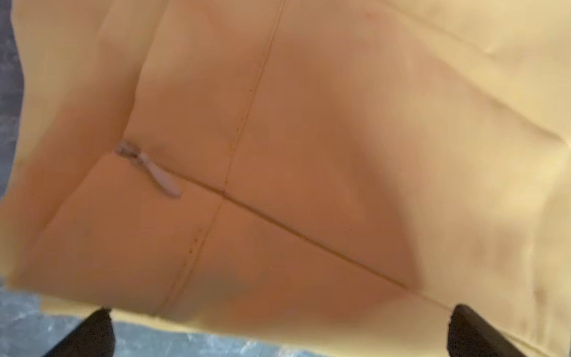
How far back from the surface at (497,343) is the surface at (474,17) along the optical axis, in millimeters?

46 millimeters

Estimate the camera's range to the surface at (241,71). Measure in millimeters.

113 millimeters

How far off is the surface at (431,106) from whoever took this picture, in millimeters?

125 millimeters

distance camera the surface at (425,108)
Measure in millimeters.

124 millimeters

